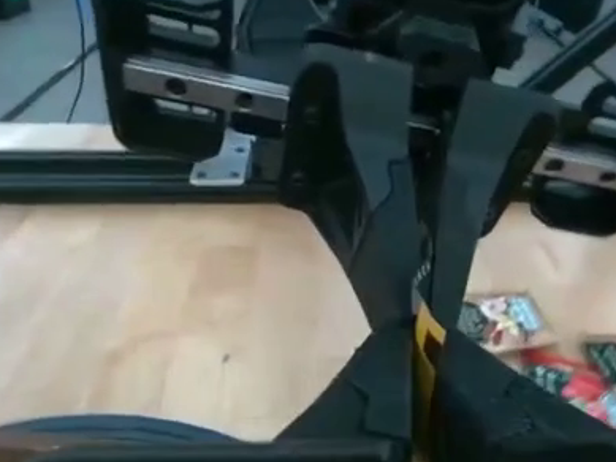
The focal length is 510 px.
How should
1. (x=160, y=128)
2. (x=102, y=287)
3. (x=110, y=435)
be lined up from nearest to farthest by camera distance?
(x=160, y=128) → (x=110, y=435) → (x=102, y=287)

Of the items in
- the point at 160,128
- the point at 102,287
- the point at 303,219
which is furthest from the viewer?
the point at 303,219

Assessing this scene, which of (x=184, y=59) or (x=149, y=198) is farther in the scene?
(x=149, y=198)

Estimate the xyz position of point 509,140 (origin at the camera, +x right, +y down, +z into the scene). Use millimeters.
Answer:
(57, -26, 141)

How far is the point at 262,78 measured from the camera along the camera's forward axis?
16.2 cm

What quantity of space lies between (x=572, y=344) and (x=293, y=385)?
191mm

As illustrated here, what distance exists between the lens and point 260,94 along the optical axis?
15.9cm

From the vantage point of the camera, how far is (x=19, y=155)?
52.6 centimetres

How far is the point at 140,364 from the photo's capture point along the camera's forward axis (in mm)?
333

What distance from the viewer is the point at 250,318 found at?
1.195 feet

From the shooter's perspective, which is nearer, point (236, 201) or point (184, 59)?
point (184, 59)

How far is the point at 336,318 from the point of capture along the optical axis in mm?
362

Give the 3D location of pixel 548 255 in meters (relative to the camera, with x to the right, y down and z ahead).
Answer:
(0.205, 0.021, 0.419)

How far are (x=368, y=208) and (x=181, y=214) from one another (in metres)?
0.371

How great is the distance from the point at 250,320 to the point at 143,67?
235mm

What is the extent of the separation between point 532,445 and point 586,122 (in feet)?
0.489

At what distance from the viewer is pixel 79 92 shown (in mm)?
2943

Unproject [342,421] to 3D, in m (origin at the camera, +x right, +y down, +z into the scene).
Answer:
(0.004, 0.023, 0.061)

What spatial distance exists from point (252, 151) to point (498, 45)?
0.359 m

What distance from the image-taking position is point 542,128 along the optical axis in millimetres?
149

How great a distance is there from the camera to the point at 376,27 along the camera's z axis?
16.2 centimetres

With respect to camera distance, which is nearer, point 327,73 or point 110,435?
point 327,73

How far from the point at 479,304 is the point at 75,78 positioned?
10.743 ft
